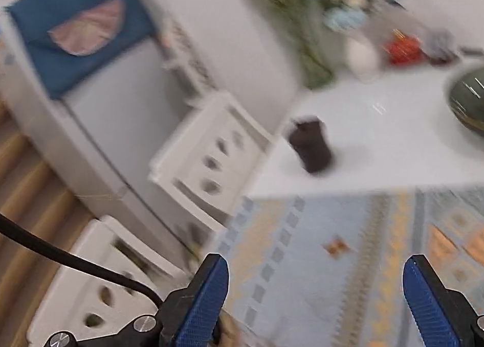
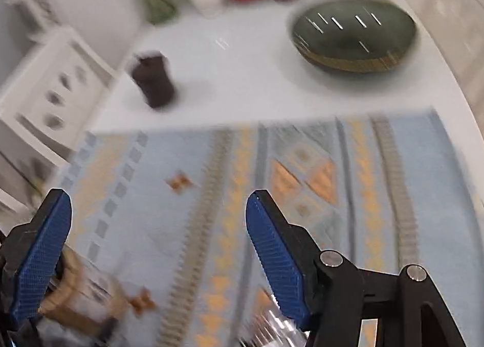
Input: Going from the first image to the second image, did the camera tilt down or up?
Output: down
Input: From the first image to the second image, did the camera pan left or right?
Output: right
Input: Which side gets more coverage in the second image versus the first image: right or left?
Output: right
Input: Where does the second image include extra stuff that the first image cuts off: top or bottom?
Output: bottom
